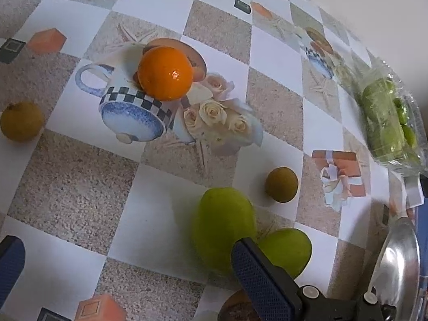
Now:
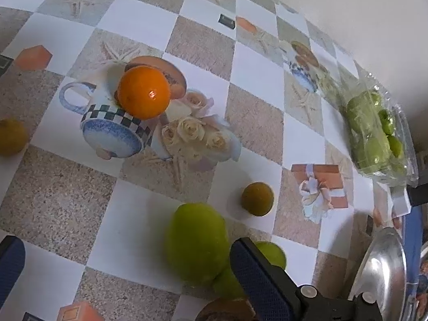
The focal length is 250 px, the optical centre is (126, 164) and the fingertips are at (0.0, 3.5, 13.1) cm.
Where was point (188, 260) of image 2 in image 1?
[214, 248]
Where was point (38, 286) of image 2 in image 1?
[55, 280]
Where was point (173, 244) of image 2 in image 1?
[199, 232]
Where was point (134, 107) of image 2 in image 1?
[156, 88]
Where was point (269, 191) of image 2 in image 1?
[293, 176]
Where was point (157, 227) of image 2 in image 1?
[181, 213]
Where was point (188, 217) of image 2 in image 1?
[215, 203]
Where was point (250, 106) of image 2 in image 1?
[270, 91]
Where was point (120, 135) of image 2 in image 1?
[141, 118]
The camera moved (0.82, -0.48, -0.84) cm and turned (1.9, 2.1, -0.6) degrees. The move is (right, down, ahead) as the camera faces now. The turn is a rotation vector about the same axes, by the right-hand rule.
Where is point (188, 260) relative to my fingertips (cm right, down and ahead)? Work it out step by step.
Same point in image 1: (214, 248)
Lens distortion: too large to triangulate
Estimated depth ≈ 12.9 cm
Right of the camera ≈ 3.5 cm
Down from the camera ≈ 5.4 cm
Offset = (right, down, depth) - fingertips = (3.5, 5.4, 12.9) - (0.0, 3.5, 13.1) = (3.5, 1.9, -0.2) cm
Between the fingers? maybe
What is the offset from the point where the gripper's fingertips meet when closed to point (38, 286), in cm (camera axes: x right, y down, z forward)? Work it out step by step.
Same point in image 1: (55, 280)
Lens distortion: too large to triangulate
Estimated depth ≈ 13.6 cm
Right of the camera ≈ -5.5 cm
Down from the camera ≈ 7.7 cm
Offset = (right, down, depth) - fingertips = (-5.5, 7.7, 13.6) - (0.0, 3.5, 13.1) = (-5.5, 4.2, 0.5) cm
Between the fingers? no
